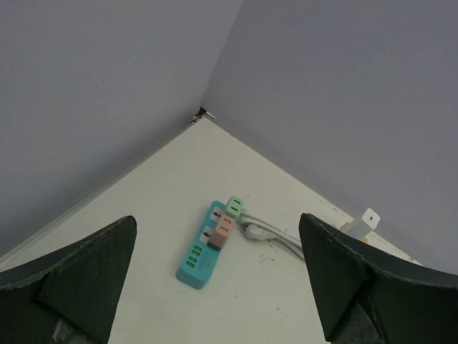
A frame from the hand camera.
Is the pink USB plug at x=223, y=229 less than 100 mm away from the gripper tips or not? no
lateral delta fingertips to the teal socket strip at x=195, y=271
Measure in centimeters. left 4.9
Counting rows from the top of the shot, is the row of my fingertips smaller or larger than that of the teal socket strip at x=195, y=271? smaller
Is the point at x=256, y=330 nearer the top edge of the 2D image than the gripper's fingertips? no
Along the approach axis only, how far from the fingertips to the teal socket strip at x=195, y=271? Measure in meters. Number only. 0.089
